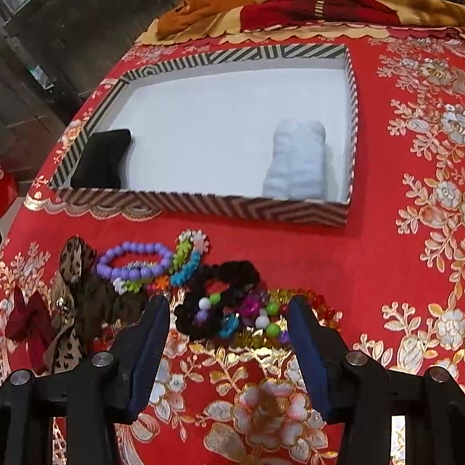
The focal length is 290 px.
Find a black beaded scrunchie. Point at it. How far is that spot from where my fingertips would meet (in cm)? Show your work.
Where the fingertips would meet: pixel (226, 309), depth ~ 12.9 cm
Black beaded scrunchie: pixel (240, 274), depth ~ 20.7 cm
Ahead = object depth - fingertip depth = 20.7 - 12.9 = 7.8 cm
Right of the fingertips ~ 1.1 cm
Down from the fingertips ~ -0.4 cm
Total distance = sqrt(ahead**2 + right**2 + down**2) = sqrt(7.8**2 + 1.1**2 + (-0.4)**2) = 7.9 cm
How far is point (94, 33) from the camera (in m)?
0.76
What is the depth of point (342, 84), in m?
0.28
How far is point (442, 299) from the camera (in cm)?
16.0
